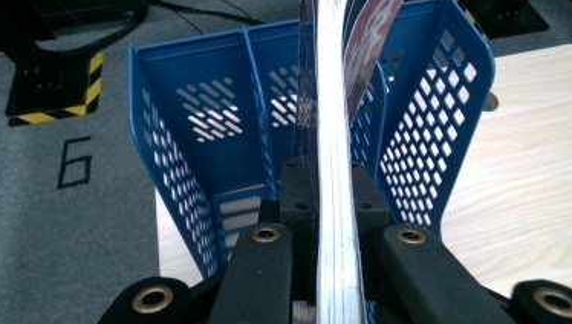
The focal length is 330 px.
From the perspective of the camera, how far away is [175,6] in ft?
5.676

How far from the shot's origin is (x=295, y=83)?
0.319 metres

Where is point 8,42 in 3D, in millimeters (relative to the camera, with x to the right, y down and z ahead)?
(-978, -423, 1190)

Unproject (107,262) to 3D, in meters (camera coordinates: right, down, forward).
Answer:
(-0.562, 0.317, 1.047)

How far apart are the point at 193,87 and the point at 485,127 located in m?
0.471

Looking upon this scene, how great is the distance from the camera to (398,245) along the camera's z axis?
71mm

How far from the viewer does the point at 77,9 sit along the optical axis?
156.1 centimetres

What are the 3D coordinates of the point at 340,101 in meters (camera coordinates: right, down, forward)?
(0.014, -0.016, 0.087)

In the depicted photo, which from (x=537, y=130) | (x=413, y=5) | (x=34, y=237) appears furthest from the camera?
(x=34, y=237)

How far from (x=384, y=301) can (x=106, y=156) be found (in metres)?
1.366

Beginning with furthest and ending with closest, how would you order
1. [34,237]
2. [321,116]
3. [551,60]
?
[34,237] → [551,60] → [321,116]

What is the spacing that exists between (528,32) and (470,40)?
1687mm

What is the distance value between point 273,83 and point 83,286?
3.380ft

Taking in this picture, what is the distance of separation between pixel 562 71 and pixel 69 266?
1358mm

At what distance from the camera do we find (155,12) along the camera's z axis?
171.0 cm

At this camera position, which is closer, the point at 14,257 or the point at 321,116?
the point at 321,116

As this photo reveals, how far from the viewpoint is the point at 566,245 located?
17.16 inches

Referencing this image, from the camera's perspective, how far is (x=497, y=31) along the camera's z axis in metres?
1.530

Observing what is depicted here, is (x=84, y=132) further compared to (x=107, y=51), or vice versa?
(x=107, y=51)

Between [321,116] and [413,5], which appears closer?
[321,116]

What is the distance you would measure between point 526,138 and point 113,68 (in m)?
1.540

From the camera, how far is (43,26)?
1324 millimetres

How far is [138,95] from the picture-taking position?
0.753 feet
